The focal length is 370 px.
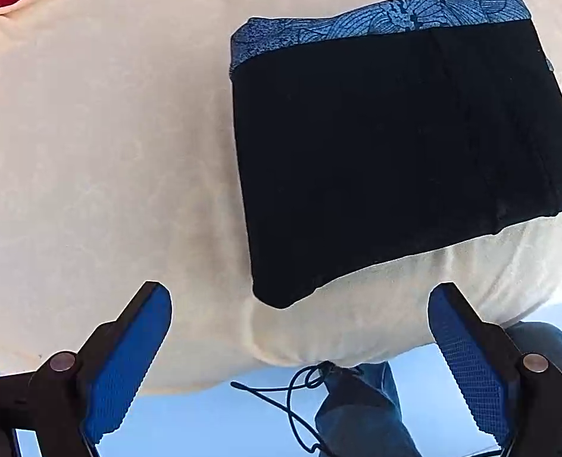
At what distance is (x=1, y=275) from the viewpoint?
0.353m

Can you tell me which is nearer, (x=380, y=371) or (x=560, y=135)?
(x=560, y=135)

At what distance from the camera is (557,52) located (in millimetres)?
291

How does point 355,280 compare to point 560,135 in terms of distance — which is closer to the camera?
point 560,135

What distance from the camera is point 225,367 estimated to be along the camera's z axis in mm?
358

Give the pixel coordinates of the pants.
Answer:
[391, 137]

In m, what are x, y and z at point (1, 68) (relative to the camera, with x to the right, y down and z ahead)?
(-0.411, -0.214, 0.377)

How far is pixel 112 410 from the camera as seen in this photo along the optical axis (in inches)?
3.01

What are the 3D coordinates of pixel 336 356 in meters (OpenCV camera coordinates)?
(0.056, 0.133, 0.359)

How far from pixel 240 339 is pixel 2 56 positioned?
512mm

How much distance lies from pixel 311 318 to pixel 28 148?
0.374 m

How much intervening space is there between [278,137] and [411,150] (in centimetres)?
9.4

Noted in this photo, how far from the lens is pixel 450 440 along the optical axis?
30.34 inches

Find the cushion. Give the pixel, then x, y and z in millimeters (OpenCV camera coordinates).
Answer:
(87, 137), at (-213, -93, 352)

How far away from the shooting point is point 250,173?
0.846 feet

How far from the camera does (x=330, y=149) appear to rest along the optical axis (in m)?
0.245

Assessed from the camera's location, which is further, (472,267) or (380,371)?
(380,371)

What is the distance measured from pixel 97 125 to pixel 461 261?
39.5 cm

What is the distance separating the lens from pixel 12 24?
0.379m
